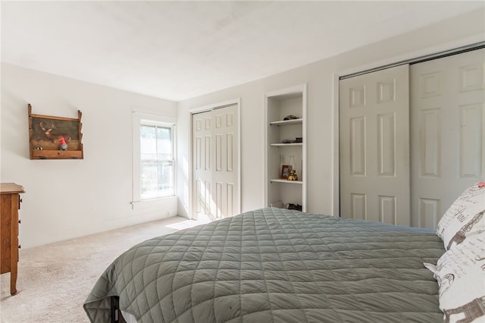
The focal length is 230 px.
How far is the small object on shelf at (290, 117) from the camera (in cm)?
333.9
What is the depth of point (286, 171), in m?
3.56
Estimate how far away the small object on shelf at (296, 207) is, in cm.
337.6
